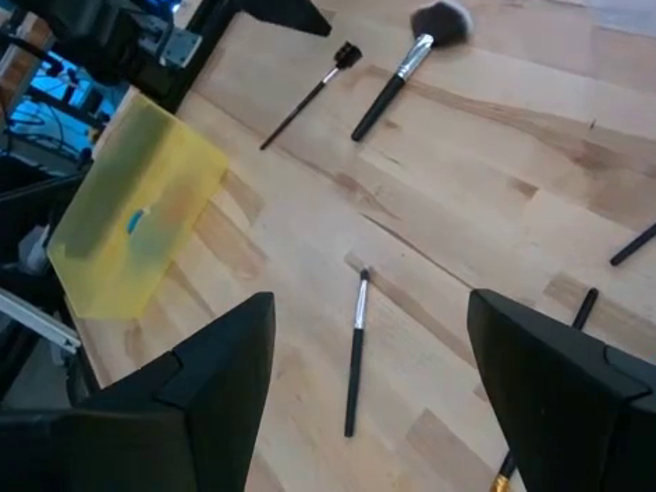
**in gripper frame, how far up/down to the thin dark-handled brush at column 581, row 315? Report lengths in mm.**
down by 89 mm

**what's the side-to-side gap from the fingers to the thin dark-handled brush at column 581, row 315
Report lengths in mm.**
right by 142 mm

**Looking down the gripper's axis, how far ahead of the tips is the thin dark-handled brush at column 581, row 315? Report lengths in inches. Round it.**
around 6 in

